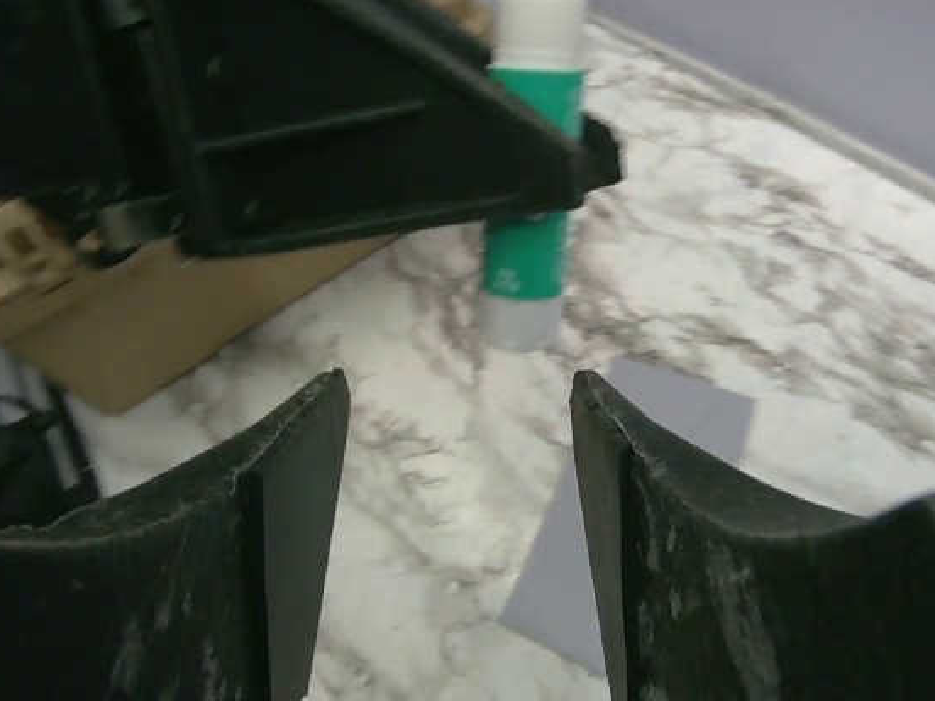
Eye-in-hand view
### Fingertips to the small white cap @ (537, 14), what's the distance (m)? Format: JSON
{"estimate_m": 0.079}

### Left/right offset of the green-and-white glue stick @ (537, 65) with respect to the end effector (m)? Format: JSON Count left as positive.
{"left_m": -0.016}

